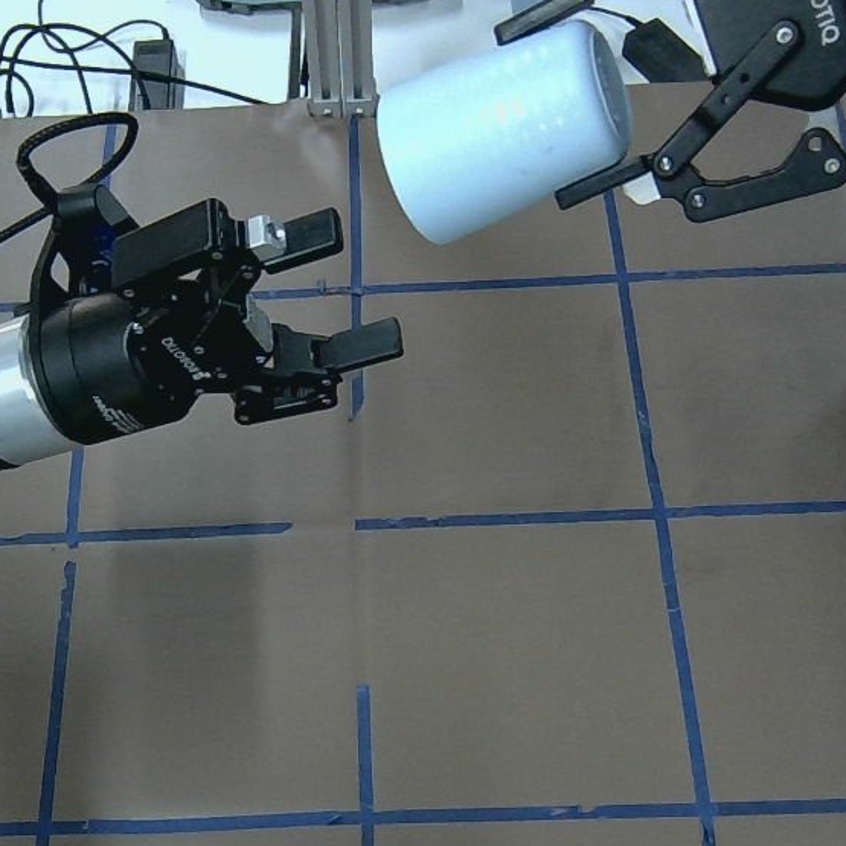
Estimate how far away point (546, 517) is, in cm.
87.7
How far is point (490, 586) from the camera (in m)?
0.857
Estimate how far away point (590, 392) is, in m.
0.924
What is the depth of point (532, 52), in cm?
40.5
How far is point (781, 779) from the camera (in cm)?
77.7
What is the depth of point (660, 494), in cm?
87.9
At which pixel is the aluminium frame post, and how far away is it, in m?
(339, 28), 0.972 m
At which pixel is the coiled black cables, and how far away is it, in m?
(139, 52), 1.211 m
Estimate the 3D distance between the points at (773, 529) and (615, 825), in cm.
27.9
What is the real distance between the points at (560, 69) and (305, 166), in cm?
67.8
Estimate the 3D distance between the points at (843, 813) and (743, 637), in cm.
14.4
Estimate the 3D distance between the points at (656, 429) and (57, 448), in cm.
54.3
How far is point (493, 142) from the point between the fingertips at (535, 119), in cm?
3.2
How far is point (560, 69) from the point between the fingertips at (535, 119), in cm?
3.8
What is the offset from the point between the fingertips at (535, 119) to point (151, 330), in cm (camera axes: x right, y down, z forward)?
-17.2, 7.0, 8.2
